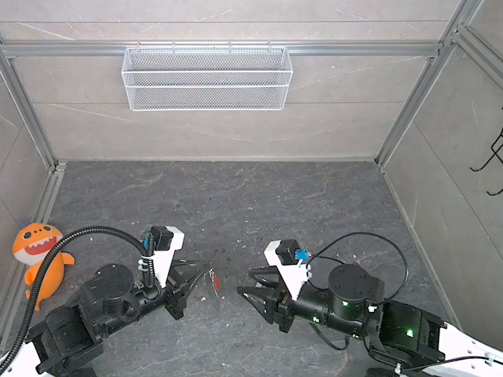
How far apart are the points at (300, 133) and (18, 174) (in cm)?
90.0
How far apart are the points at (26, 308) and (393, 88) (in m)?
1.101
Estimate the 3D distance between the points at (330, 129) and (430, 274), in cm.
53.2
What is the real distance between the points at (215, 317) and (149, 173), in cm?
53.9
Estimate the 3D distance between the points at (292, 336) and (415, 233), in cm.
56.8
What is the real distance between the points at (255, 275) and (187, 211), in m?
0.484
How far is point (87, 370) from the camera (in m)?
0.685
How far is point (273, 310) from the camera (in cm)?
55.8
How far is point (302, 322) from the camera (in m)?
0.874
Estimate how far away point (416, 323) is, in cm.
48.3
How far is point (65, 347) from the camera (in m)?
0.469
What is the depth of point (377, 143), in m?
1.218
